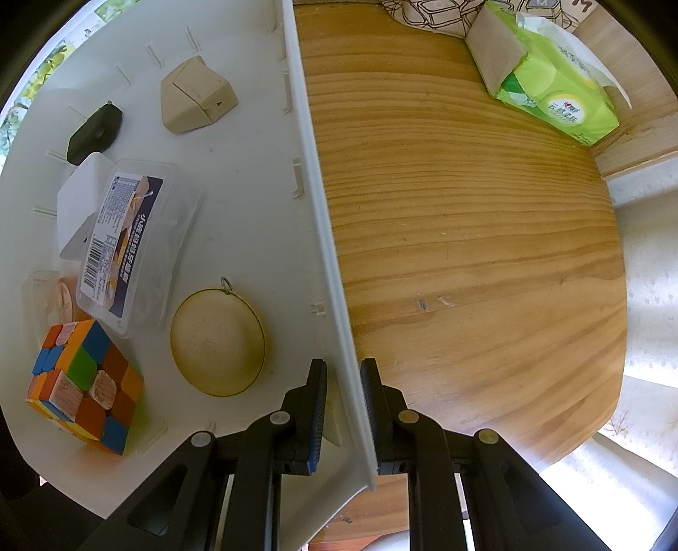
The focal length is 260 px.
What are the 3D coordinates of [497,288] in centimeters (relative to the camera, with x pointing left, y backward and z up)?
(-10.1, -15.0, 0.6)

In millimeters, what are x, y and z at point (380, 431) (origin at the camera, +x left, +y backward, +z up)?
(-12, -75, -42)

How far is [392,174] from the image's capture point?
147 millimetres

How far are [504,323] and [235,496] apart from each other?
0.173 metres

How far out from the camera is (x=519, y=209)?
0.151 m

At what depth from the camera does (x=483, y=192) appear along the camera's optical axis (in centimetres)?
15.0

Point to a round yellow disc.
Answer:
[218,339]

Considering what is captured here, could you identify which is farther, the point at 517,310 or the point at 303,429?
the point at 517,310

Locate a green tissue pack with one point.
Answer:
(546, 76)

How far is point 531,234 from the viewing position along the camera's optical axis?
0.152 meters

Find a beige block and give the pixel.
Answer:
[195, 98]

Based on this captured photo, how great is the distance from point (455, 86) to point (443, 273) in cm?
16.5

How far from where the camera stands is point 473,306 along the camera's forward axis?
0.150m

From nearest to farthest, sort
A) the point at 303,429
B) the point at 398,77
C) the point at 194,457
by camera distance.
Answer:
the point at 194,457, the point at 303,429, the point at 398,77

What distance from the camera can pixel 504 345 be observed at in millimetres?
152

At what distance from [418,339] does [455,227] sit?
0.073m

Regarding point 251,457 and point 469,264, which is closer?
point 251,457

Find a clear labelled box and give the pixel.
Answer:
(131, 237)

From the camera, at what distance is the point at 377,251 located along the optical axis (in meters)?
0.147

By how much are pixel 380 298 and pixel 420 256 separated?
35 mm

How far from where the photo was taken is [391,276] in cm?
14.7
